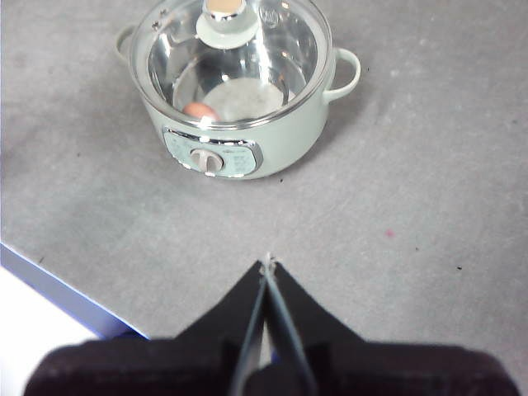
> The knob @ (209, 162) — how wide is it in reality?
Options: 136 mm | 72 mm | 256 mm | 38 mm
38 mm
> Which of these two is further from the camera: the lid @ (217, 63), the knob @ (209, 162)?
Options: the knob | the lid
the lid
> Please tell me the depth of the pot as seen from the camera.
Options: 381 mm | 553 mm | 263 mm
553 mm
